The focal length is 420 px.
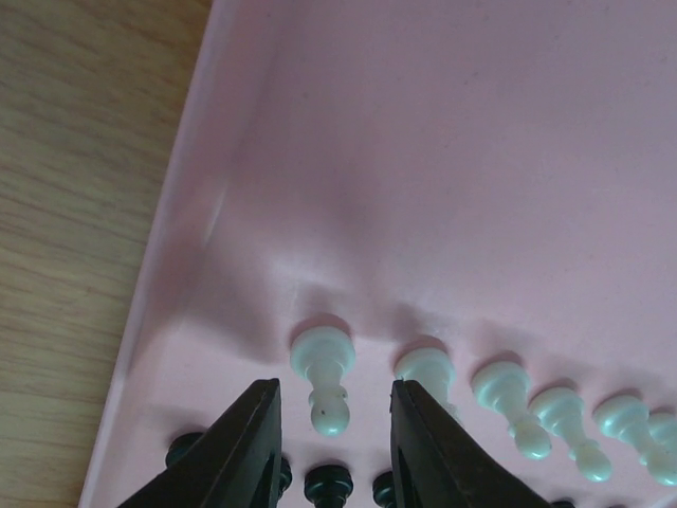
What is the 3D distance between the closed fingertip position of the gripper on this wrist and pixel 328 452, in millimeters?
40

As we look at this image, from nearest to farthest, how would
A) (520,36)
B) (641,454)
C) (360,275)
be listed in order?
(520,36) < (360,275) < (641,454)

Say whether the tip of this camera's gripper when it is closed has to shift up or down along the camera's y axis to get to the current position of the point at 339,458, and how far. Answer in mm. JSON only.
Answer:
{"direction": "down", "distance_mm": 29}

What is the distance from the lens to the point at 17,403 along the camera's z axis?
0.345 feet

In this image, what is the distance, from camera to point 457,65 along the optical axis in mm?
72

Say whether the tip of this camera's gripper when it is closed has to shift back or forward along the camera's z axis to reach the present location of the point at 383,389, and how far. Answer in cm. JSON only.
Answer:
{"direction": "forward", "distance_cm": 1.9}

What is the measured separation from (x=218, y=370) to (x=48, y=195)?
5.4 centimetres

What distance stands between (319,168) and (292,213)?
1.1 centimetres

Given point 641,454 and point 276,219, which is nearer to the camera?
point 276,219

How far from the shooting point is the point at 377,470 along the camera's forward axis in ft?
0.440

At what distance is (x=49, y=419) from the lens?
0.359 ft

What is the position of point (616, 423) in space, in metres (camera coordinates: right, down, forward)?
(0.087, 0.052, 0.126)

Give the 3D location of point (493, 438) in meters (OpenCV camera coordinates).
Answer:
(0.051, 0.059, 0.133)

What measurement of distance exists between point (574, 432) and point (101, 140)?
0.137 meters

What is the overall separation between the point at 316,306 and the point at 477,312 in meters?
0.041

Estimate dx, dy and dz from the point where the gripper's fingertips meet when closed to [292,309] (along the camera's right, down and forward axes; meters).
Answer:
(-0.010, -0.022, 0.001)

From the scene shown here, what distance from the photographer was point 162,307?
89mm

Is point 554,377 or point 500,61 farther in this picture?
point 554,377

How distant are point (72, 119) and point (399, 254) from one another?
2.67 inches

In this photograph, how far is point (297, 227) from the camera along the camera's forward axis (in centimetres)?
8.5

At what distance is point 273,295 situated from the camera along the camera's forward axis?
3.67 inches

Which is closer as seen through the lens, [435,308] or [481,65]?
[481,65]

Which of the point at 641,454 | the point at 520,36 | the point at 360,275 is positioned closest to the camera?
the point at 520,36

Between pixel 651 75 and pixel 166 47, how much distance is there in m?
0.088

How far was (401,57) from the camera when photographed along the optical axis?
0.232 feet

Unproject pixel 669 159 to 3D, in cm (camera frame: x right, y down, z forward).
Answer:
(7.1, -2.1, 8.7)

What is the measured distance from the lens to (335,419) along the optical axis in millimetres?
83
